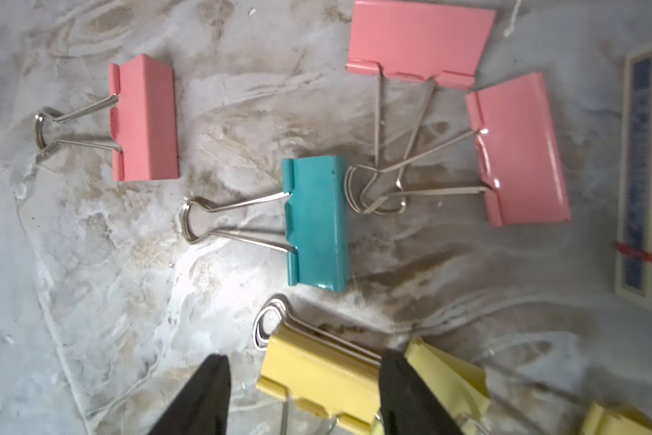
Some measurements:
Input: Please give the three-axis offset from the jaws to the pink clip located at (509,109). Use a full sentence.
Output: Using the gripper's own axes, the move from the fingertips to the pink clip located at (509,109) is 7.5 cm to the right, 5.8 cm up and 5.8 cm forward.
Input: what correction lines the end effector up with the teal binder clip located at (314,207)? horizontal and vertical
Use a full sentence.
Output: Before approaching the teal binder clip located at (314,207), the arm must first move 0.2 cm to the right and 2.2 cm up.
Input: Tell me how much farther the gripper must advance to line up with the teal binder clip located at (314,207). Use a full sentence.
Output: Only counting the approach direction, the teal binder clip located at (314,207) is forward of the fingertip plane by 5.1 cm.
